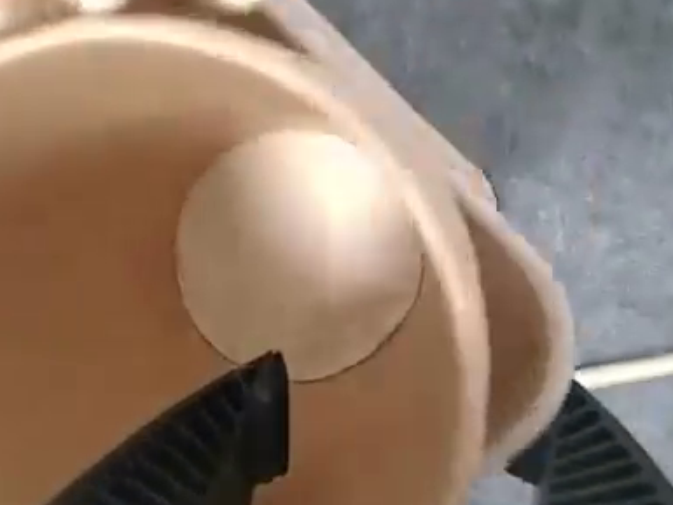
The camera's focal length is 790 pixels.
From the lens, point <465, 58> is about 25.3 centimetres away.
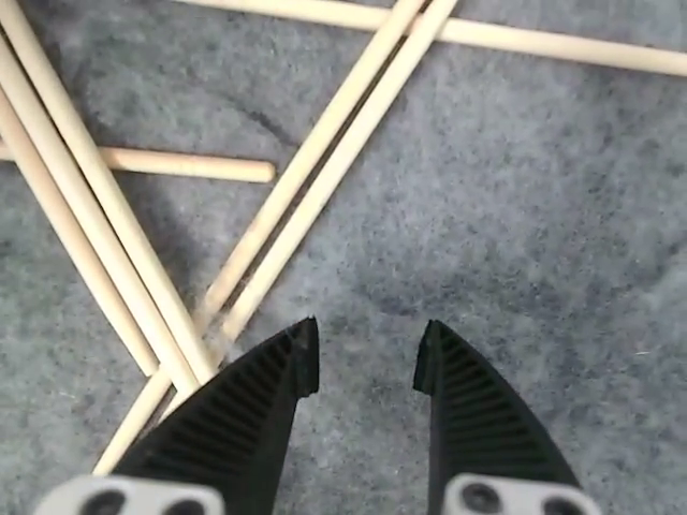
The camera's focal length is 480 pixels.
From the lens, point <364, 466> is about 14.6 centimetres away.
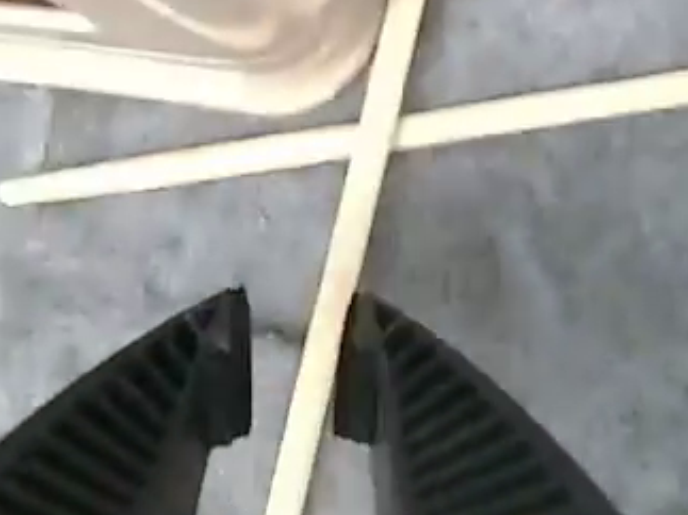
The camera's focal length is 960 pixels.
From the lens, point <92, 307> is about 16.6 centimetres away.
